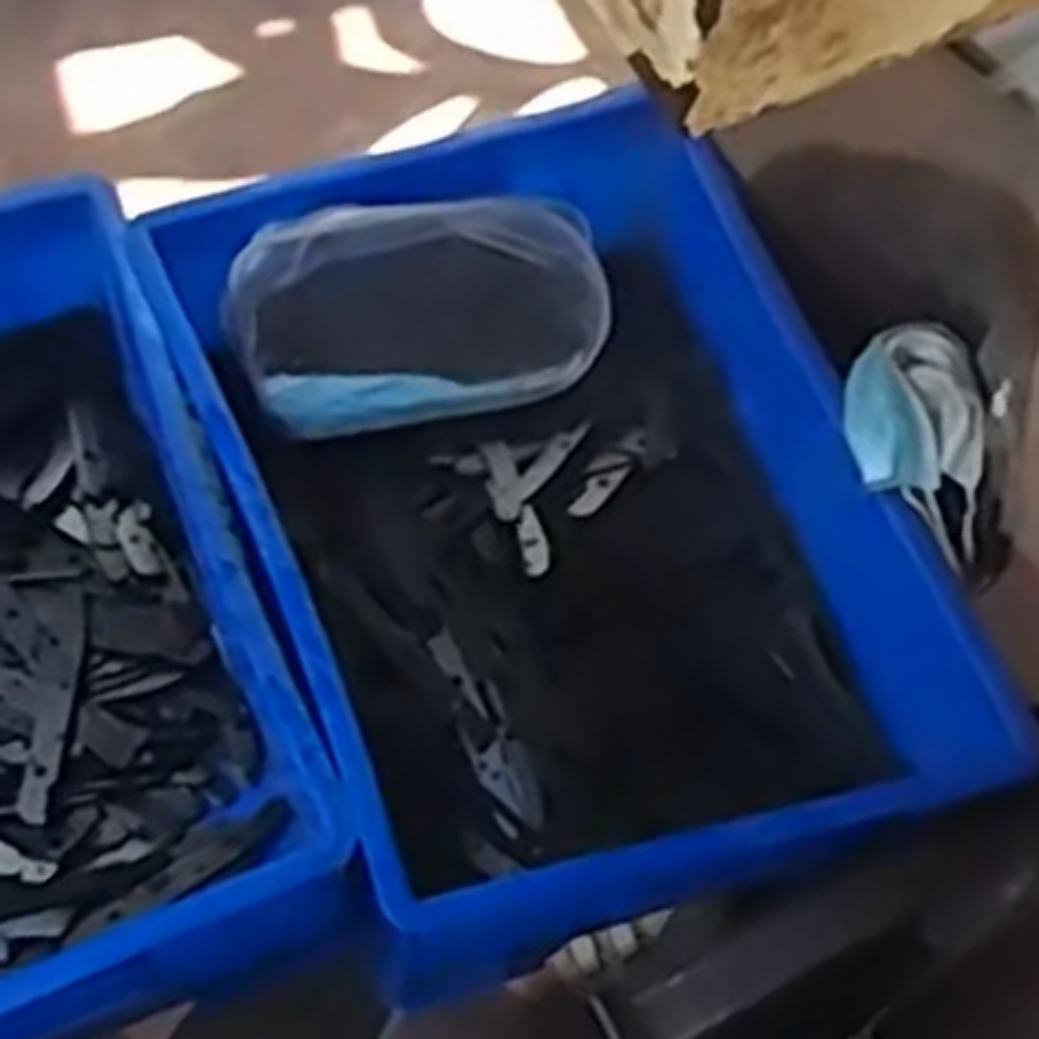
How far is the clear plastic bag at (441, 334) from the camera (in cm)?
82.3
